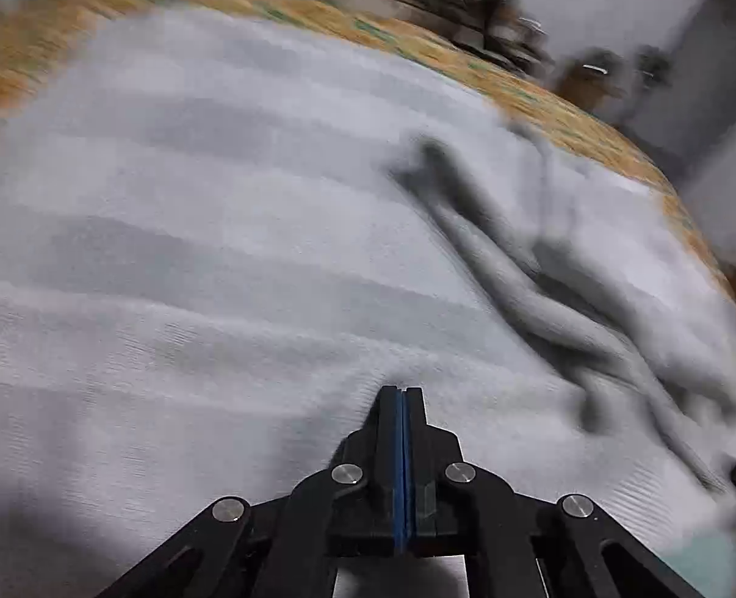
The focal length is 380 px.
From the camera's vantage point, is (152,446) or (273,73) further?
(273,73)

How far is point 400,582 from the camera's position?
0.286ft

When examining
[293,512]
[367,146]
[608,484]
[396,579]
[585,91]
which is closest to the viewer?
[293,512]

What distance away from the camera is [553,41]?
1927 millimetres

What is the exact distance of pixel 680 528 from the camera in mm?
115

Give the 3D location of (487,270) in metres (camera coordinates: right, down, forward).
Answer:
(0.053, -0.013, 0.160)

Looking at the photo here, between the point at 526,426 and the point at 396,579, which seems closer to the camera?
the point at 396,579

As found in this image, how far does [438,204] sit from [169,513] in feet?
0.545

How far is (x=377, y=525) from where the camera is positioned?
66 mm

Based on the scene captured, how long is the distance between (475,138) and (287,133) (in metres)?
0.132

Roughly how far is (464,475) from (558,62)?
2.957m

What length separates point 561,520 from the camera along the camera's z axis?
60 millimetres

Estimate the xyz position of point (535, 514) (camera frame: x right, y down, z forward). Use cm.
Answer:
(3.6, 4.7, 6.6)

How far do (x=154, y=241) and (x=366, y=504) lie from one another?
0.112 meters

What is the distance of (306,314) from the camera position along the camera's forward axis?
12.9 centimetres

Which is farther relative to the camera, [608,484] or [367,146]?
[367,146]

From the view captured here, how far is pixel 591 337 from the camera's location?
14.2 centimetres

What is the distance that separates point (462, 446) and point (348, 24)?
0.369 meters

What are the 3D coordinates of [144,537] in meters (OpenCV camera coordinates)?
(-0.063, 0.065, 0.074)

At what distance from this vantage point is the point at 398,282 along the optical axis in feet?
0.491

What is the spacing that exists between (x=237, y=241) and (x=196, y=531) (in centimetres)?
10.2

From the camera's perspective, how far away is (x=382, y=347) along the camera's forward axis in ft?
0.430

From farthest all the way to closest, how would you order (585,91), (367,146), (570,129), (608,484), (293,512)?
(585,91)
(570,129)
(367,146)
(608,484)
(293,512)
